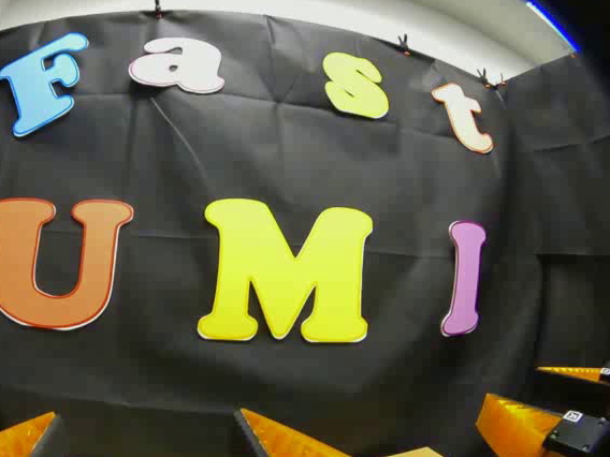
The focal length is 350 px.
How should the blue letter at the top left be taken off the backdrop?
Hold it by its edges and peel it away slowly so it doesn't bend or tear.
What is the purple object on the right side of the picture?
A letter I cutout
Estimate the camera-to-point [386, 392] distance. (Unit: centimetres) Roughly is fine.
65 centimeters
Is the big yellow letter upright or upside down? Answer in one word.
Upright
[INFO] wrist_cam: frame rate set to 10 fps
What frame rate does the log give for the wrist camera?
The log says the wrist camera's frame rate is set to 10 fps.
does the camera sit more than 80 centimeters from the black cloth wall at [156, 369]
No
